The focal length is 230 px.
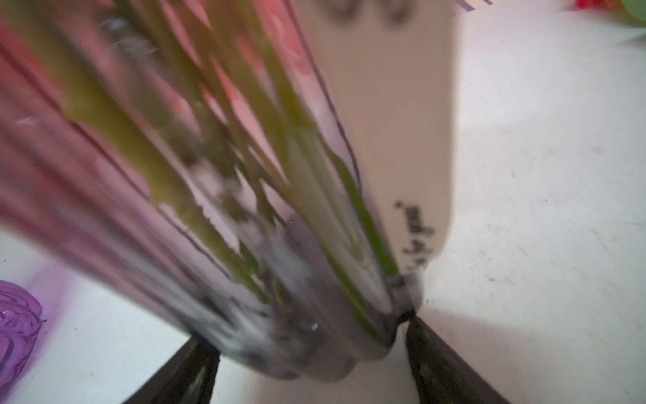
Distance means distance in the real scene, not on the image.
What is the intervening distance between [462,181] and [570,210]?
0.144ft

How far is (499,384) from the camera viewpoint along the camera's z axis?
0.268ft

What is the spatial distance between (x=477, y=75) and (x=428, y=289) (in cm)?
16.3

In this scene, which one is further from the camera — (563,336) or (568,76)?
(568,76)

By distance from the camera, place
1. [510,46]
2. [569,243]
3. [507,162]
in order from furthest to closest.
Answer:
1. [510,46]
2. [507,162]
3. [569,243]

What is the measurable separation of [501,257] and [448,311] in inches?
1.36

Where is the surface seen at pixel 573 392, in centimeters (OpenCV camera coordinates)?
(8.8, 5.9, 7.5)

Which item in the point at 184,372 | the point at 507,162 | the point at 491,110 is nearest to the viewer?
the point at 184,372

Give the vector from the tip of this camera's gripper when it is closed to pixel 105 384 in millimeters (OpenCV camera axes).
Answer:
(-121, 52, 40)

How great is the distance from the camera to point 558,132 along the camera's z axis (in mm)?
126

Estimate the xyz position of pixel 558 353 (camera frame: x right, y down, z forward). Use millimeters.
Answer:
(89, 51, 81)

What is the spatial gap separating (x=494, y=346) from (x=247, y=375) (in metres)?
0.109

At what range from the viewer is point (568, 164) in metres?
0.115

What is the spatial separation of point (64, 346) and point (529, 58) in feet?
1.278

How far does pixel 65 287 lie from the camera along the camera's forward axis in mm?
201

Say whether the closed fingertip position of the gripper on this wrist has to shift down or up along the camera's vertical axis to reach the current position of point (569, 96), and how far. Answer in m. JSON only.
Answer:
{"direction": "up", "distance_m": 0.109}

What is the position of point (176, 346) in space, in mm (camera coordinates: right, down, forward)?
(-78, 80, 132)

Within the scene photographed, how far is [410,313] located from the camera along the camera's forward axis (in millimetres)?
96

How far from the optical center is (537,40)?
0.172 m

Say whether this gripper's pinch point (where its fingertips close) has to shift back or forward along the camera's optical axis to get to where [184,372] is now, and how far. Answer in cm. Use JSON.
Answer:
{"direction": "back", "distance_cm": 2.5}

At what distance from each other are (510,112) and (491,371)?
0.465ft

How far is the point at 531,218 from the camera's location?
0.107 meters

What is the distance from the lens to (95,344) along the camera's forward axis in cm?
15.3

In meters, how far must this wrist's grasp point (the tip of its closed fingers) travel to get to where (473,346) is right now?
0.066

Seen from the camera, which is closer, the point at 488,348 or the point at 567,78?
the point at 488,348

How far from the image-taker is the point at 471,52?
7.54 inches

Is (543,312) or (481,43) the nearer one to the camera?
(543,312)
